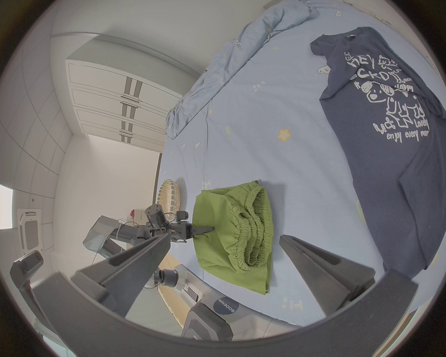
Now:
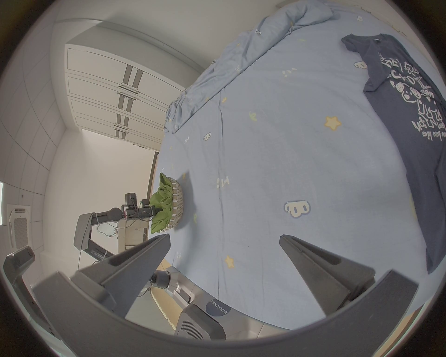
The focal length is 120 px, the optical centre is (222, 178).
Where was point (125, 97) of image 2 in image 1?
[128, 106]
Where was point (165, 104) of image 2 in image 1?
[165, 111]
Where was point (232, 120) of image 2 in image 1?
[214, 132]
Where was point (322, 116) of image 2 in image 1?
[277, 129]
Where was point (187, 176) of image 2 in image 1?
[182, 179]
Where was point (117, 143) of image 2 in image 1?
[124, 147]
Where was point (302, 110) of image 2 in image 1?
[262, 125]
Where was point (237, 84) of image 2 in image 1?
[221, 97]
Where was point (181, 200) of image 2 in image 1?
[178, 199]
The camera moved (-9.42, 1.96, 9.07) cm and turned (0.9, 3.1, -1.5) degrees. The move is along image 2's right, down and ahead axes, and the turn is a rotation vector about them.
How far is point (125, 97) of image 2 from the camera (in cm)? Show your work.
Same point in image 1: (128, 106)
Lens distortion: too large to triangulate
Estimated depth ≈ 100.5 cm
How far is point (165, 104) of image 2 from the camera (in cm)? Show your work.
Same point in image 1: (165, 111)
Lens distortion: too large to triangulate
Estimated depth ≈ 122.3 cm
